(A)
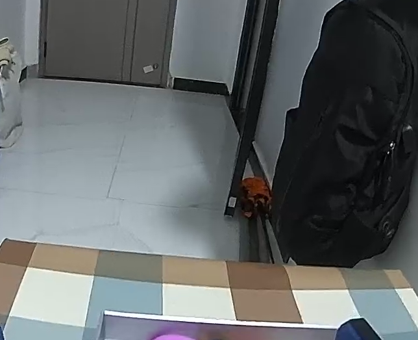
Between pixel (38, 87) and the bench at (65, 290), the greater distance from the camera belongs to pixel (38, 87).
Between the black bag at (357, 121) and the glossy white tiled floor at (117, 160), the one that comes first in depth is the black bag.
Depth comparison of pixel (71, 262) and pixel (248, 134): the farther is pixel (248, 134).
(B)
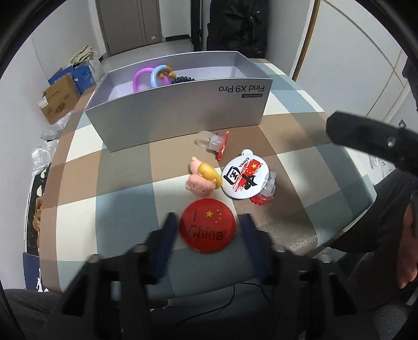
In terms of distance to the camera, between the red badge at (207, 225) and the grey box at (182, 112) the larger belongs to the grey box.
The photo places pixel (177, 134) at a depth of 0.17 m.
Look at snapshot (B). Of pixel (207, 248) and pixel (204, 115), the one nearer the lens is pixel (207, 248).
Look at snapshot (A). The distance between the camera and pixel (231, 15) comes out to 2.40 m.
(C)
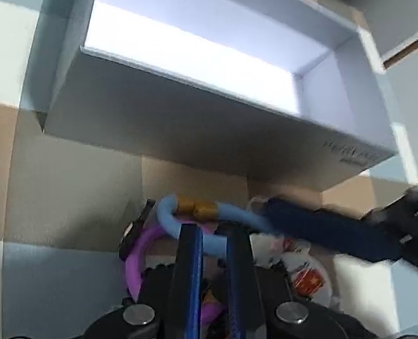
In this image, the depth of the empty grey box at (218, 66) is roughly 0.25 m.
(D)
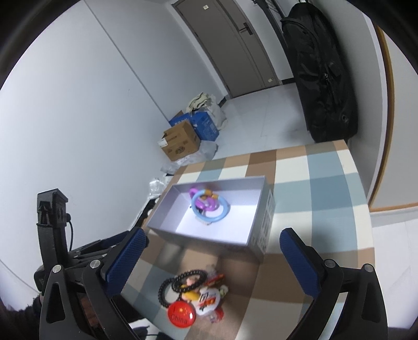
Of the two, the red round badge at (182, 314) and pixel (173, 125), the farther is pixel (173, 125).
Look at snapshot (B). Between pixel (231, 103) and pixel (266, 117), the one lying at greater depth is pixel (266, 117).
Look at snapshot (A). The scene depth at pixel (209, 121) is 2.13 m.
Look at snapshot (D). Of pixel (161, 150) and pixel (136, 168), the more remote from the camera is pixel (161, 150).
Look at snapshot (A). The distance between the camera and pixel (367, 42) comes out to 0.50 m.
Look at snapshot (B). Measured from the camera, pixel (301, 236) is 0.12 m away.
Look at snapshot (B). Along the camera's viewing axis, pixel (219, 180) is 0.13 m out.
